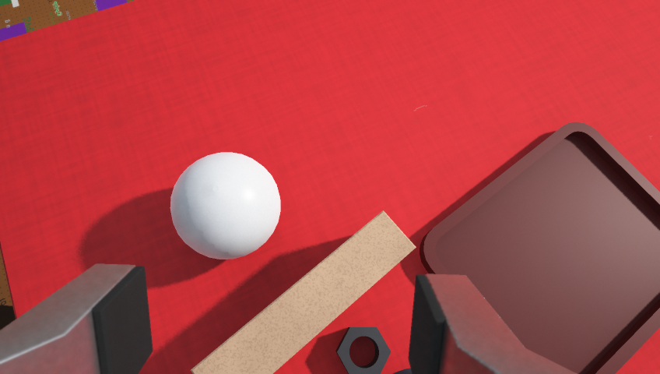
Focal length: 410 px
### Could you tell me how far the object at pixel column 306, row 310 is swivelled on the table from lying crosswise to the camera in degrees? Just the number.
40

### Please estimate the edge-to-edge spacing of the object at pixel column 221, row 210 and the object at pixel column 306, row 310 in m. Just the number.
0.029

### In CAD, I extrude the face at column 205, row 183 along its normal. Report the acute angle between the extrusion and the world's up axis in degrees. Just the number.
11

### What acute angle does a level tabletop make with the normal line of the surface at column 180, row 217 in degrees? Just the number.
40

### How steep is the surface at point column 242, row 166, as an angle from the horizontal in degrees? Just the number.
39

